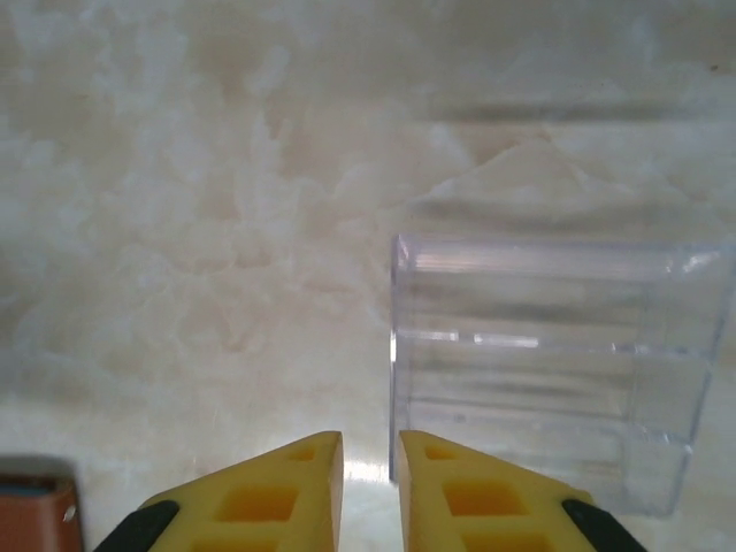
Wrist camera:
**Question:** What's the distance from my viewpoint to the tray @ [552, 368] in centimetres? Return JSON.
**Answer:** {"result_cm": 20.5}

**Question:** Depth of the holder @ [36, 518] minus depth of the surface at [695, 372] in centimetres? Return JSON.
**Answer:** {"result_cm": 5.2}

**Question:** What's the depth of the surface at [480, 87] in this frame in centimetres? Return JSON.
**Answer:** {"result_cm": 19.3}

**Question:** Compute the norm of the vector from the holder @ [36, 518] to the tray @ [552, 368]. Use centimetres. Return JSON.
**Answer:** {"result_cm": 28.4}

